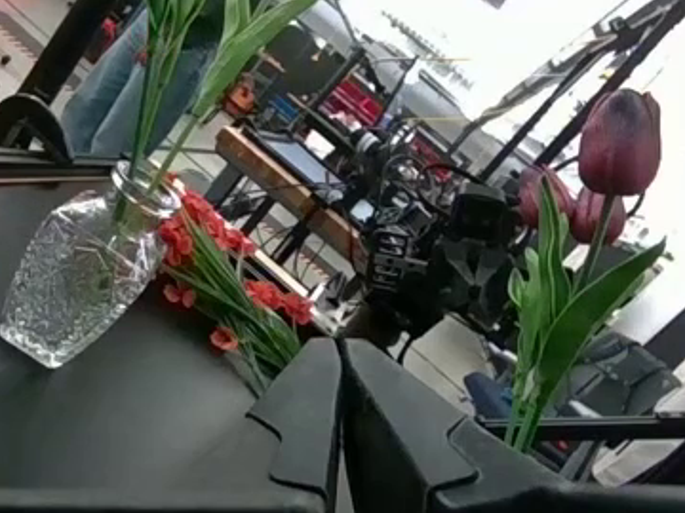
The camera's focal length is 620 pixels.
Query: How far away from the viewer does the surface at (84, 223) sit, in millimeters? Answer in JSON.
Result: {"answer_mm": 336}
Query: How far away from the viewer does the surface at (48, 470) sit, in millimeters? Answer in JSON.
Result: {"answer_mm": 310}
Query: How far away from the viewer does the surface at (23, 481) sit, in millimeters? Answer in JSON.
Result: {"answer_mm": 293}
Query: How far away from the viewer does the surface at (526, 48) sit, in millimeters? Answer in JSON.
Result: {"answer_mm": 5026}
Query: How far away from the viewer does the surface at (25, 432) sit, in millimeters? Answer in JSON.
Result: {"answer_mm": 320}
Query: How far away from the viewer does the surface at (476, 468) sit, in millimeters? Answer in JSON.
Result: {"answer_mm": 64}
